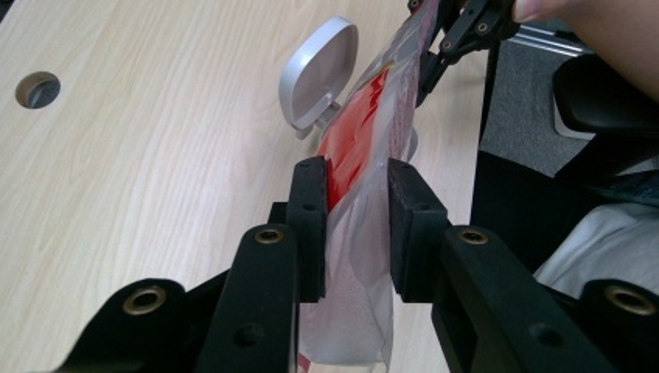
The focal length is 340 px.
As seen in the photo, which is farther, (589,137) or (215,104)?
(589,137)

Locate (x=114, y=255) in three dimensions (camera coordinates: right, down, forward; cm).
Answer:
(-21.8, 7.0, 34.0)

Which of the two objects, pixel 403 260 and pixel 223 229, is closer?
pixel 403 260

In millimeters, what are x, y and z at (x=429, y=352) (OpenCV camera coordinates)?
(98, 161, 326)

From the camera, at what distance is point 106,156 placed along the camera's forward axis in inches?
14.51

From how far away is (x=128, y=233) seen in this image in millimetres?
346

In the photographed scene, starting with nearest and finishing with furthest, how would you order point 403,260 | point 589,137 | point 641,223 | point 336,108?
point 403,260, point 336,108, point 641,223, point 589,137

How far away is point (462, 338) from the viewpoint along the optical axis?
71 mm

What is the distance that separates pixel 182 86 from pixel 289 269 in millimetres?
394

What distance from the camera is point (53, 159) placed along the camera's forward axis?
0.365 m

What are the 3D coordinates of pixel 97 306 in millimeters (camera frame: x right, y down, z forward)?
(-226, 117, 325)

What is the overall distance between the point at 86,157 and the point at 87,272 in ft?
0.410

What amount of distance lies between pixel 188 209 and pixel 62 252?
12.9 centimetres

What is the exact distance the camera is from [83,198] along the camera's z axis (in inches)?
13.97

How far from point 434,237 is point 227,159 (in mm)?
325

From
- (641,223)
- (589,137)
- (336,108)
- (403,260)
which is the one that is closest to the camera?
(403,260)

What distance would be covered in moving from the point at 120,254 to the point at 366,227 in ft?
1.105

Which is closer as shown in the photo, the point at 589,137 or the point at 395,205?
the point at 395,205

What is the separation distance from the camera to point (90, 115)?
38.2 cm

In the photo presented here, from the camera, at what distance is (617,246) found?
0.343 meters

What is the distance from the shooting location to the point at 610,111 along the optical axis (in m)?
0.345

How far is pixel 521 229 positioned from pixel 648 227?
123 mm

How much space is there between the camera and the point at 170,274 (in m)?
0.337
